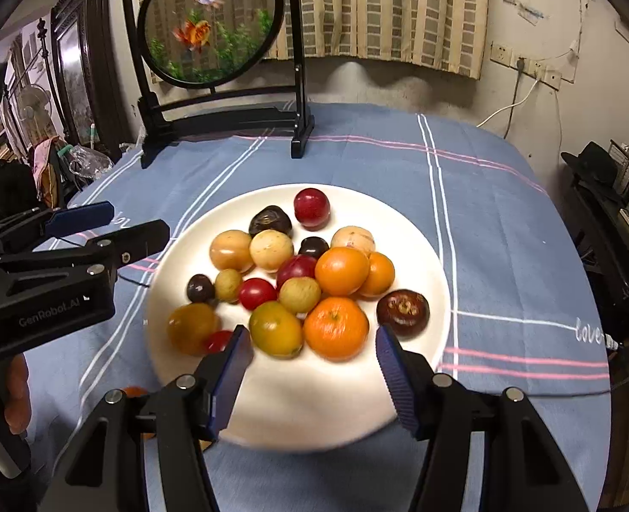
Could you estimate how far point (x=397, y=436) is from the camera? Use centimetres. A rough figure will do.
15
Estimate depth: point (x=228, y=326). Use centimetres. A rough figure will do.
21
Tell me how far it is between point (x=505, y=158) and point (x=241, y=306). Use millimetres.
499
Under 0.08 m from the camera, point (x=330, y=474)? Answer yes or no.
no
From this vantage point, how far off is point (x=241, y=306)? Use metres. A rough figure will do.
0.21
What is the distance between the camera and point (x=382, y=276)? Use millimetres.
200
